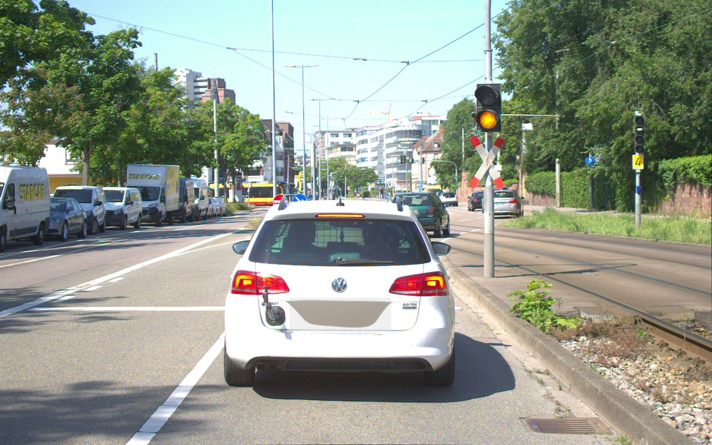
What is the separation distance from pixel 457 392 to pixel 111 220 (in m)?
41.6

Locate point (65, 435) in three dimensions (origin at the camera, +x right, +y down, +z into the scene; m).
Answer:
(-1.80, 1.35, 7.95)

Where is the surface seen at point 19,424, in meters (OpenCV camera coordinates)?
(-2.19, 1.34, 8.32)

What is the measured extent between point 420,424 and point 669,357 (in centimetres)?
437

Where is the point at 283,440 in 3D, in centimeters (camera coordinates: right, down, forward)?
(-43, 136, 780)

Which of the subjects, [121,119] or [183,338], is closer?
[183,338]

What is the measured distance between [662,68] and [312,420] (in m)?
51.6

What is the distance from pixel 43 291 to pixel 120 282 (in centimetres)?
204

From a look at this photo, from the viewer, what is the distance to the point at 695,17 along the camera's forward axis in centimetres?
5568

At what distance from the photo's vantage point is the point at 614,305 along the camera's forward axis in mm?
15299

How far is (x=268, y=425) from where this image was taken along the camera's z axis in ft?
27.6

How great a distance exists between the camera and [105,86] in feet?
202

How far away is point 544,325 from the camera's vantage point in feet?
42.8

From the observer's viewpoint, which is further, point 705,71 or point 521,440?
point 705,71

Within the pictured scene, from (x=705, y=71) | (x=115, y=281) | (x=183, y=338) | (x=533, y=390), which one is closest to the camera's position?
(x=533, y=390)

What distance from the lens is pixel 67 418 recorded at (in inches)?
342

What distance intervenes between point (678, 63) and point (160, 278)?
1528 inches

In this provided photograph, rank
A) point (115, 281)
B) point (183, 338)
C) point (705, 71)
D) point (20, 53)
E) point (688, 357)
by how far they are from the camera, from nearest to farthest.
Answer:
point (688, 357) → point (183, 338) → point (115, 281) → point (20, 53) → point (705, 71)

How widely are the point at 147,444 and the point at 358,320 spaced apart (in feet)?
6.19

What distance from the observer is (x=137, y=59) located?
61.1m

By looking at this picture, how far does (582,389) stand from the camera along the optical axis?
986 centimetres

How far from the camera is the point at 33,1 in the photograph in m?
45.7
